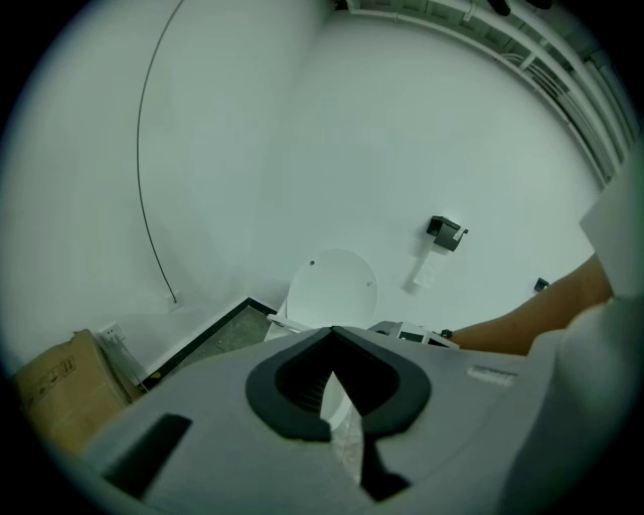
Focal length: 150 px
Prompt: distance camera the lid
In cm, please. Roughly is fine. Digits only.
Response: 61

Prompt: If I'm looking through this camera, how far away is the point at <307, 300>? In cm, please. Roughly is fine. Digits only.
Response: 62

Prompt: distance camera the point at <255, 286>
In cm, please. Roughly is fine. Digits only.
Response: 109

